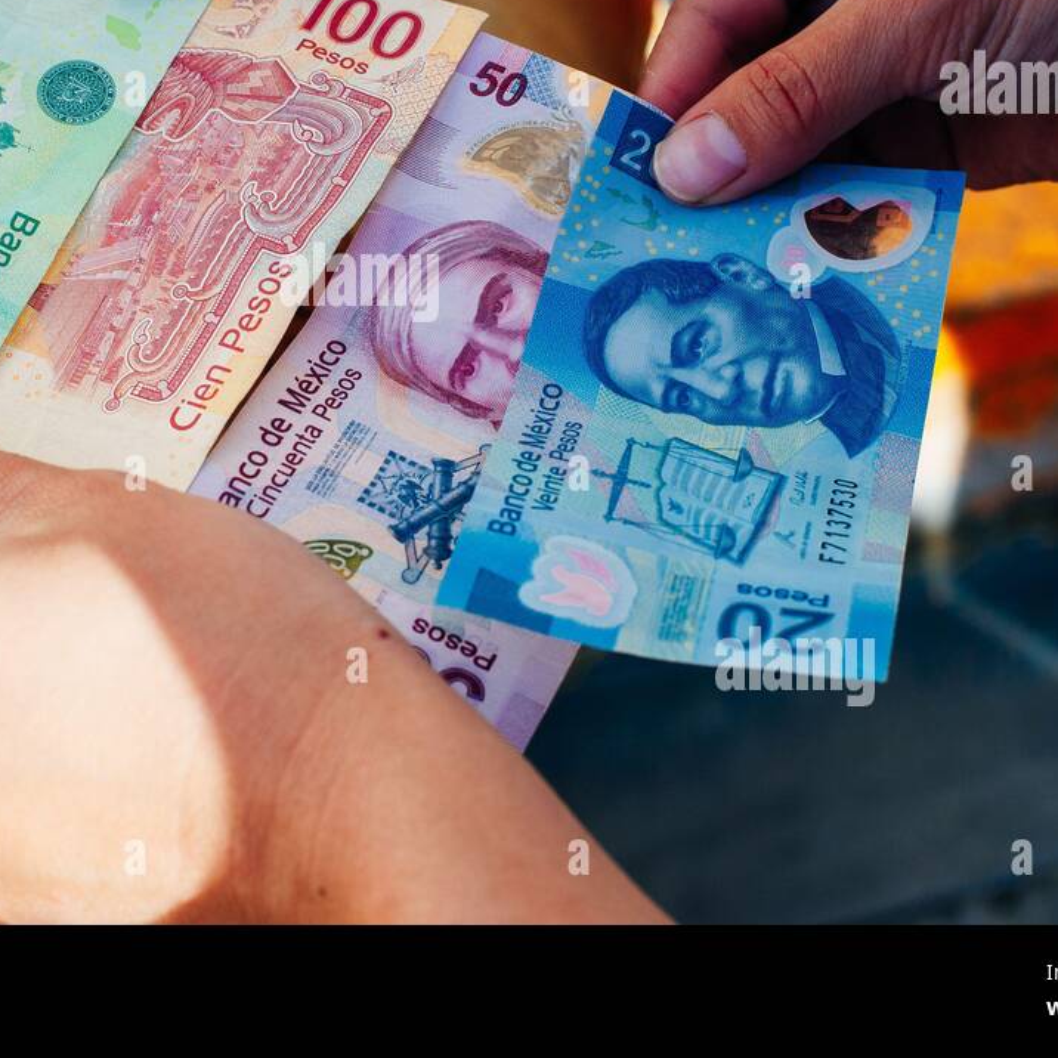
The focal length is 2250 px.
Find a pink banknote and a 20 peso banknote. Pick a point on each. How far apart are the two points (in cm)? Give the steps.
Pink banknote: pixel (219, 216), depth ≈ 42.6 cm
20 peso banknote: pixel (718, 417), depth ≈ 41.1 cm
Offset across the image ≈ 10.0 cm
Depth offset = 42.6 − 41.1 = 1.5 cm
Total distance = √(offset across the image² + depth offset²) = √(10.0² + 1.5²) = 10.1 cm
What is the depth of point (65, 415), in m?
0.410
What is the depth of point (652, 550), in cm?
39.6
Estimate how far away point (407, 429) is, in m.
0.416
